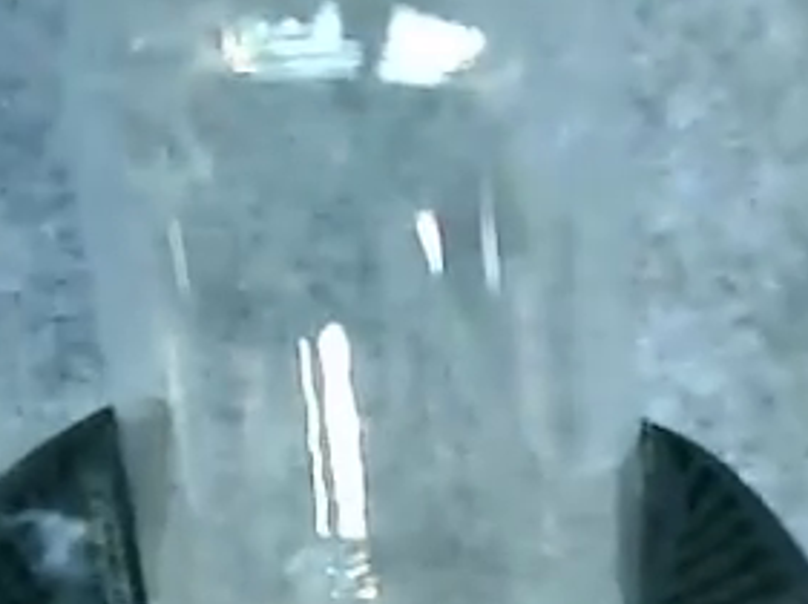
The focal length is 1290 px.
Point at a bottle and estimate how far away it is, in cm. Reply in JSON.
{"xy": [349, 64], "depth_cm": 10.8}
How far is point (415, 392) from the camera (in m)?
0.120
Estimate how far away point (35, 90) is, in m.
0.117
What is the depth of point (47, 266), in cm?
12.4
